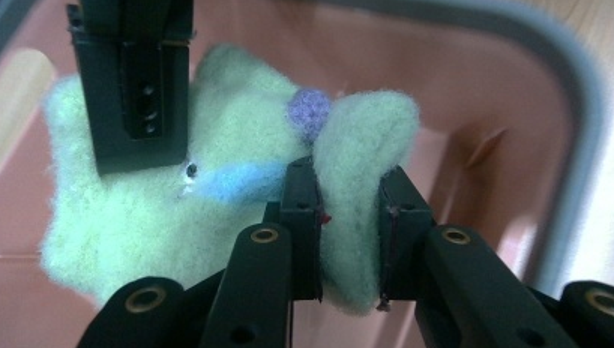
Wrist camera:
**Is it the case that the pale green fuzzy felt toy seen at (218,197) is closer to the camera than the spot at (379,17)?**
yes

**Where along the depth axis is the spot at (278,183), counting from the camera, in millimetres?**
97 mm or so.

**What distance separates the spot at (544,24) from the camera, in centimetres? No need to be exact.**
It's roughly 9 cm from the lens.

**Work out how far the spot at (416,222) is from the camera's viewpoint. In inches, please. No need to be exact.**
Maybe 3 in.

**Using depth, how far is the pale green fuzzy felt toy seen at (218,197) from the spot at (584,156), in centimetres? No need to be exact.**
About 10 cm apart.

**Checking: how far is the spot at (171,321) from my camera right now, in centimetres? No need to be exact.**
The spot at (171,321) sits about 5 cm away.

